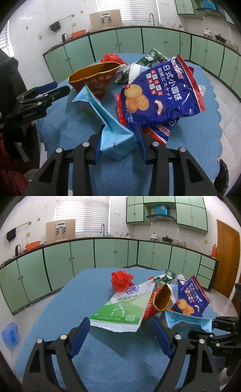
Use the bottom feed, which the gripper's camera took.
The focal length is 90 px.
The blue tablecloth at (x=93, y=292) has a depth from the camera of 29.1 cm.
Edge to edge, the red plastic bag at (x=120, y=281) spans 6.4 cm.
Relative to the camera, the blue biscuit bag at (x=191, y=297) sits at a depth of 17.8 cm.
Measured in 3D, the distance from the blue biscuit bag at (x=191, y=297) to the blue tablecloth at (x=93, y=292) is 28.3 cm.
